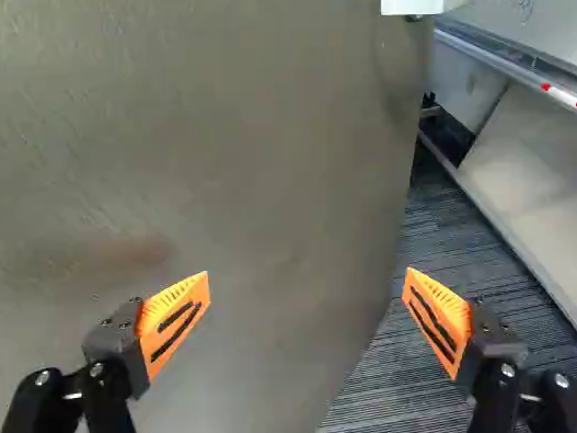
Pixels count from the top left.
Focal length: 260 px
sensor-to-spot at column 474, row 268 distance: 104.3 centimetres.
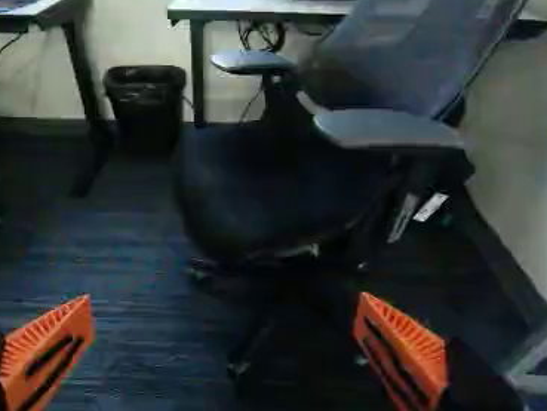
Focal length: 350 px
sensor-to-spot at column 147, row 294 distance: 114.6 centimetres.
